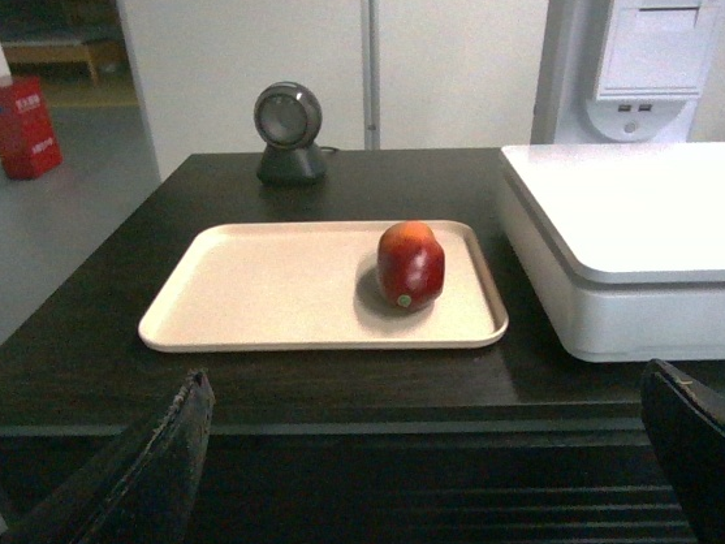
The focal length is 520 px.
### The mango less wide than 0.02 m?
no

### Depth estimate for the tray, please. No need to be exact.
0.49 m

